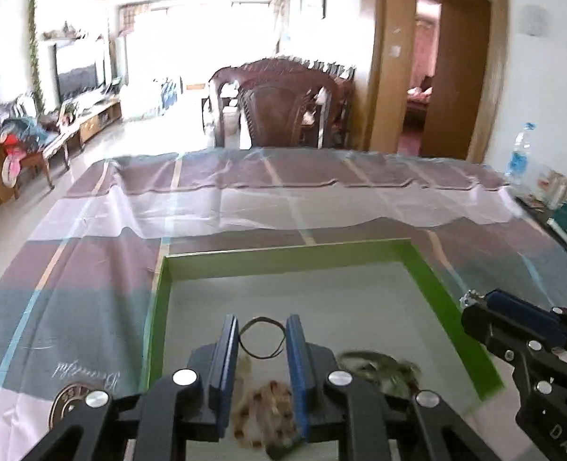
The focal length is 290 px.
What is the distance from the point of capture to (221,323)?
28.8cm

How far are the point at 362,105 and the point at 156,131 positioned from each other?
2618 millimetres

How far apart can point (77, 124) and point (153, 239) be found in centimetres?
353.2

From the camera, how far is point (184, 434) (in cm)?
5.7

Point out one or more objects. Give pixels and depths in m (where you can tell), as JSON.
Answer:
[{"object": "thin black ring band", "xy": [260, 338]}, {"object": "green box", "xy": [435, 290], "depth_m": 0.273}]

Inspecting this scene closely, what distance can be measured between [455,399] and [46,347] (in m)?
0.45

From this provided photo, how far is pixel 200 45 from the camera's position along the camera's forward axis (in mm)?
4478

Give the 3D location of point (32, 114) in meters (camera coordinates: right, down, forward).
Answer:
(-2.869, -1.437, 2.221)

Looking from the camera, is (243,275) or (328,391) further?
(243,275)

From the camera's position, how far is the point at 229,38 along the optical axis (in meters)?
4.52

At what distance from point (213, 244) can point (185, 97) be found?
17.144 ft

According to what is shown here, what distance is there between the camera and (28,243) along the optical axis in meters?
0.37

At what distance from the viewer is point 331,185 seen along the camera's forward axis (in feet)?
1.89

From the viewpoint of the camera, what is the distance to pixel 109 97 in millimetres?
3765

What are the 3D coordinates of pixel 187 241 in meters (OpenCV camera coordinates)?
(-0.138, 0.015, 0.403)

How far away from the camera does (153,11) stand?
152.99 inches

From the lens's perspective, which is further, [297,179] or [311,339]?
[297,179]
